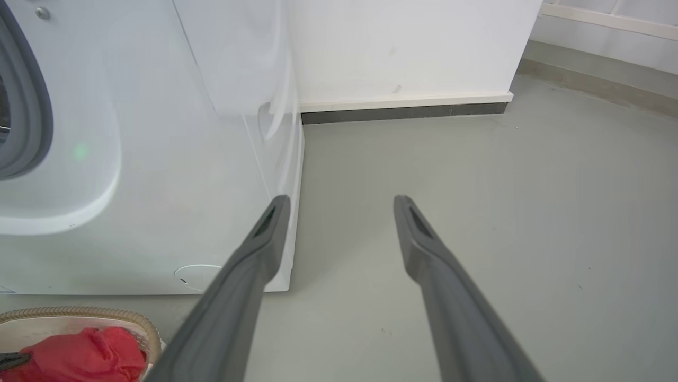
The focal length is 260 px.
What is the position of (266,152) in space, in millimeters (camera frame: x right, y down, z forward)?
(-99, -50, 363)

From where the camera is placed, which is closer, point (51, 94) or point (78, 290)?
point (51, 94)

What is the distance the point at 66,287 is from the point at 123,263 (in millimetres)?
186

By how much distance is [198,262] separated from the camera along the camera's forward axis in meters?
0.379

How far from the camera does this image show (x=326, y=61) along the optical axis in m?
0.768

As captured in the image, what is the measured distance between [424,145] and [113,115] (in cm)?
73.2

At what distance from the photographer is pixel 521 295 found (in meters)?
0.465

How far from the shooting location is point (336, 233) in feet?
1.910

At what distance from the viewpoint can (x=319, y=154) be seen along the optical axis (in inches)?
30.96

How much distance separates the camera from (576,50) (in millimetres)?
1103

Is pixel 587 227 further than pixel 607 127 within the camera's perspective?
No

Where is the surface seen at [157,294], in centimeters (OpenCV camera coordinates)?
(-32.5, 19.3, 45.9)

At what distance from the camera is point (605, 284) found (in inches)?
18.33

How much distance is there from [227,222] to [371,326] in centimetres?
30.4

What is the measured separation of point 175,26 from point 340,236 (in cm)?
47.3

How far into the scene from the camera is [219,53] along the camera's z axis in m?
0.226

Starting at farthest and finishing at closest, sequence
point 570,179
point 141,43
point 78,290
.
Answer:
1. point 570,179
2. point 78,290
3. point 141,43
